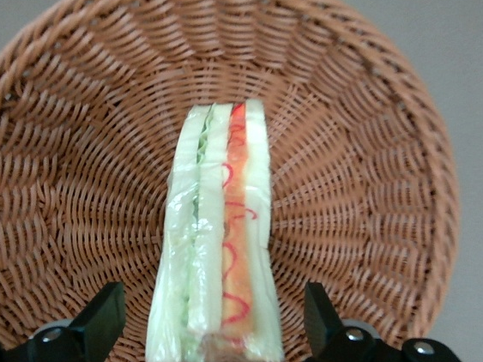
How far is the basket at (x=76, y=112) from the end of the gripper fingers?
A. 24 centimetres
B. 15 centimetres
B. 15 centimetres
